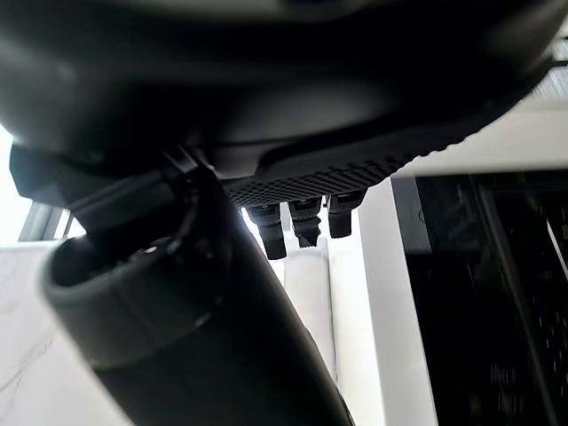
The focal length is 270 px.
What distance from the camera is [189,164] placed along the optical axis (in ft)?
0.20

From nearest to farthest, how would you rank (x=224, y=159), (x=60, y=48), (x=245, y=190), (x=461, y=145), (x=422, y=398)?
(x=60, y=48) → (x=224, y=159) → (x=245, y=190) → (x=422, y=398) → (x=461, y=145)

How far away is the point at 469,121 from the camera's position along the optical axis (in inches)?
2.46

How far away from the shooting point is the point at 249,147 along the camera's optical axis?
2.44 inches

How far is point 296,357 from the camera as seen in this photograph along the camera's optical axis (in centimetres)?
6.8

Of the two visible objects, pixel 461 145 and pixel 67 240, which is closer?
pixel 67 240

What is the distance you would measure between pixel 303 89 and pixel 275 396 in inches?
2.59

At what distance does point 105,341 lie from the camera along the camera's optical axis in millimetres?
50

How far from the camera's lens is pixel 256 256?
67 mm

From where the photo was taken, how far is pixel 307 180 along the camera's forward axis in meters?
0.09

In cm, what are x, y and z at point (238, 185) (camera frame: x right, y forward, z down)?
(-1.5, 8.7, -1.2)

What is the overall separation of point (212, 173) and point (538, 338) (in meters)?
0.36

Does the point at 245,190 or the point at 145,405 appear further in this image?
the point at 245,190

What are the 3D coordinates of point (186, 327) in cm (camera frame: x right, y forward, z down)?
(-1.9, 5.2, 2.0)

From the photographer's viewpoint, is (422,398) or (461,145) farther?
(461,145)

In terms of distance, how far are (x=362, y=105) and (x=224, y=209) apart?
38 mm

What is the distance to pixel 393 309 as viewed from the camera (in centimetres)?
24.0

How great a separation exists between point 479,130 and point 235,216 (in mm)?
64

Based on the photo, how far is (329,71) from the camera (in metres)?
0.05

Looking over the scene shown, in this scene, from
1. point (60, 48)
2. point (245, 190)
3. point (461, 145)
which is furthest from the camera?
point (461, 145)

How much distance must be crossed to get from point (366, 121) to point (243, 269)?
0.142 feet

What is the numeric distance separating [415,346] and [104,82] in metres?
0.27

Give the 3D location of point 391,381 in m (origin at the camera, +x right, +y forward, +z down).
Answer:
(0.092, 0.226, 0.133)
